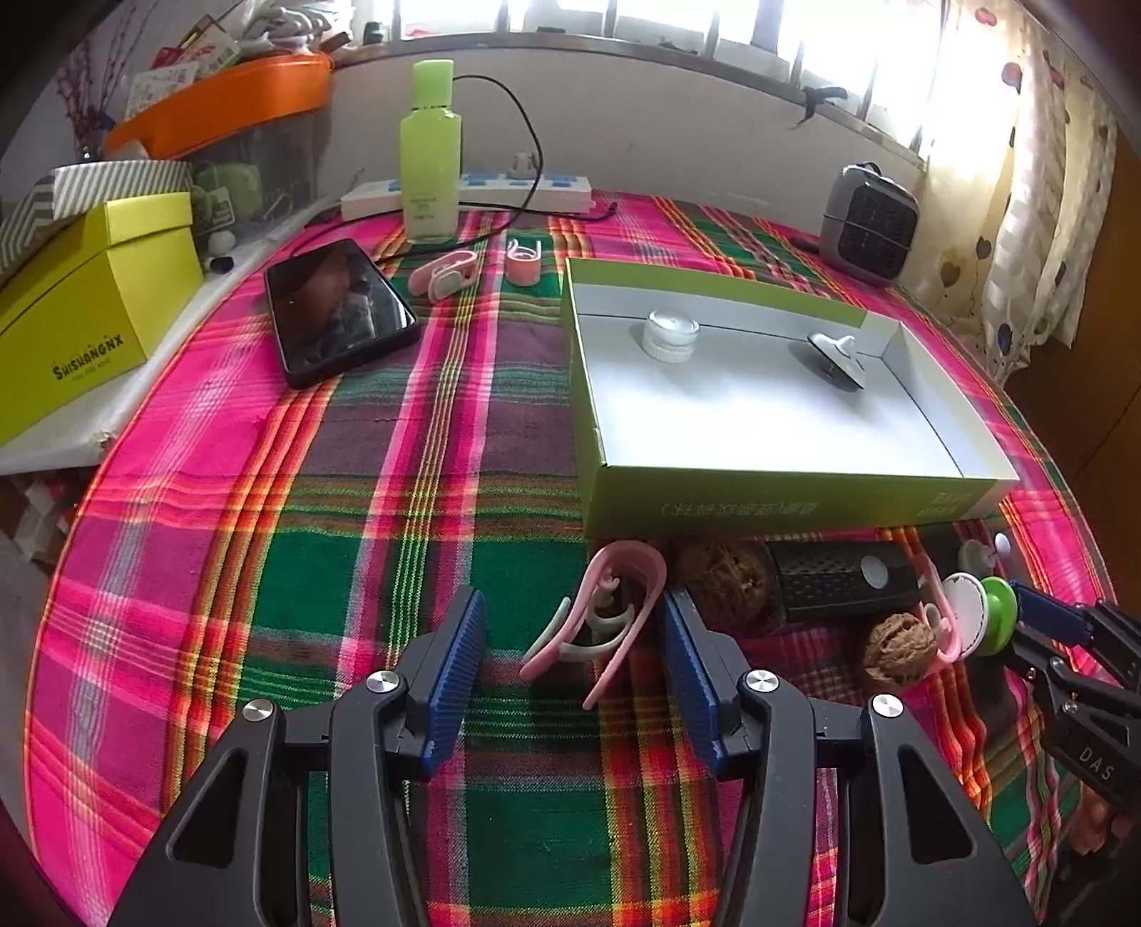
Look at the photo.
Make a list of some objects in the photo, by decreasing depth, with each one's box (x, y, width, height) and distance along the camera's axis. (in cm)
1. white power strip: [341, 173, 252, 48], 35.3 cm
2. small black heater: [819, 162, 100, 124], 33.1 cm
3. pink plastic clip: [505, 239, 37, 48], 24.1 cm
4. green plastic bottle: [399, 59, 62, 183], 23.0 cm
5. pink plastic clip: [409, 250, 70, 54], 22.1 cm
6. white suction hook: [809, 332, 57, 57], 20.5 cm
7. black smartphone: [264, 239, 156, 150], 20.5 cm
8. pink plastic clip: [519, 541, 148, 169], 12.2 cm
9. black rectangular device: [768, 541, 152, 82], 11.7 cm

